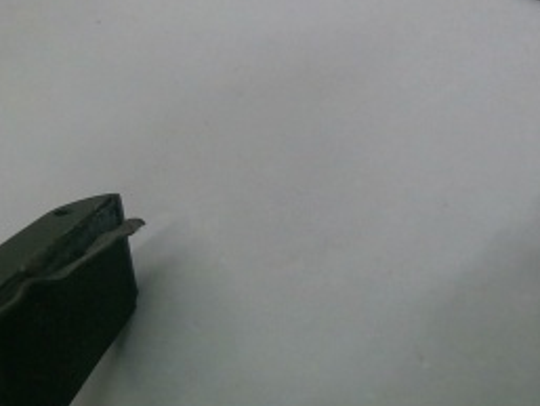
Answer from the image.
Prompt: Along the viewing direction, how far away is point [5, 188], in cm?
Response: ~11.4 cm.

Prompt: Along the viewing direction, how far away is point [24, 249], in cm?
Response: ~7.0 cm.

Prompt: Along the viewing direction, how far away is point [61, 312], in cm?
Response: ~6.9 cm.

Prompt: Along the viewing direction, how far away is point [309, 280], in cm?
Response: ~9.7 cm.

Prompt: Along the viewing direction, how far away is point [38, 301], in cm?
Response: ~6.4 cm.

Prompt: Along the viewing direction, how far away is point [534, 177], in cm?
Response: ~10.1 cm.

